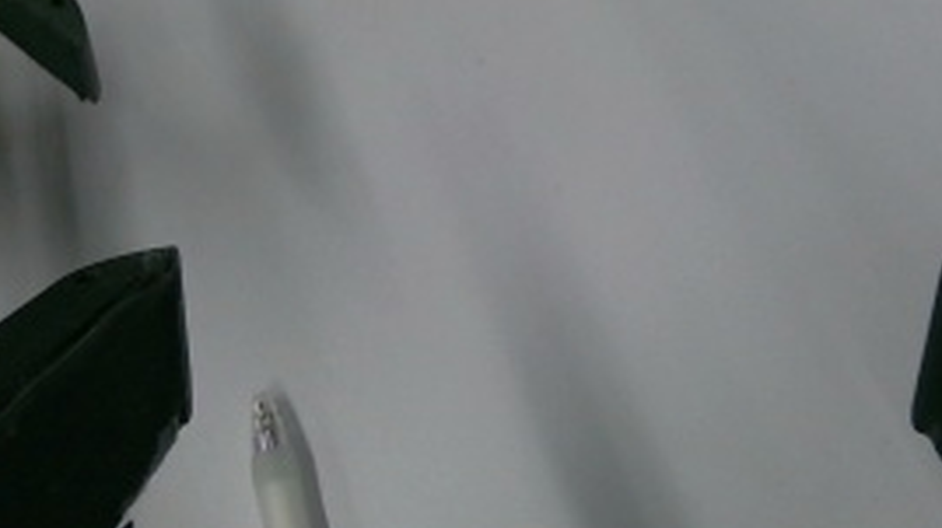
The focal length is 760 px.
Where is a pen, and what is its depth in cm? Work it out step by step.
Pixel: (295, 515)
Opposite edges: (263, 522), (325, 508)
Size in the image = sqrt((325 - 263)**2 + (522 - 508)**2) = 64 px
Physical size ~ 1.6 cm
Distance from the camera = focal length * physical size / size in the image = 760 * 1.6 / 64 = 19.0 cm
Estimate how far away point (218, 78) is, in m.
0.255
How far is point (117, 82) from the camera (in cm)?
26.1
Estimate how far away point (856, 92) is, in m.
0.220
